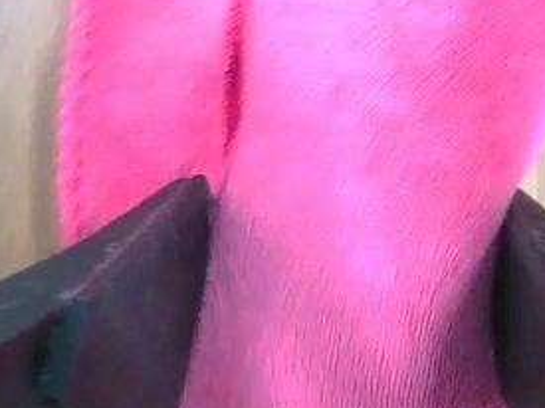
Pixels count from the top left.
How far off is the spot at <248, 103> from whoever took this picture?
136 millimetres
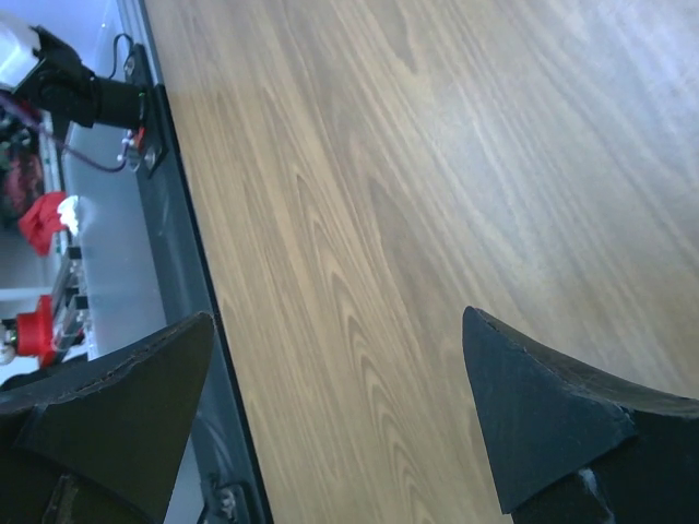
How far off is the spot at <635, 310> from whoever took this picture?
181 millimetres
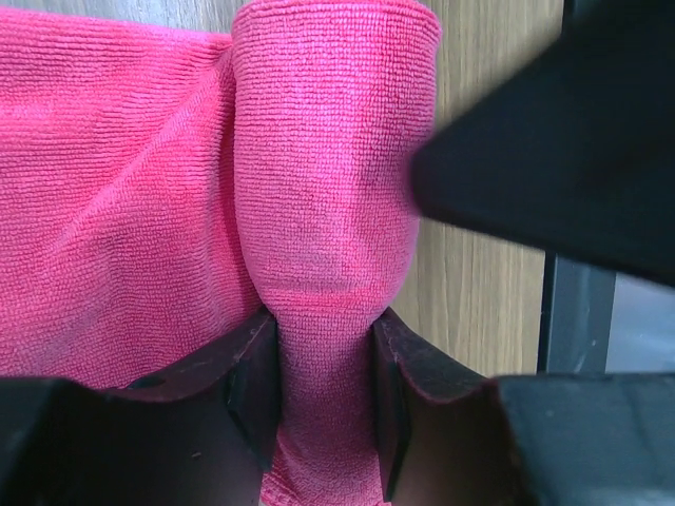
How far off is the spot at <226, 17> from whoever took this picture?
123 millimetres
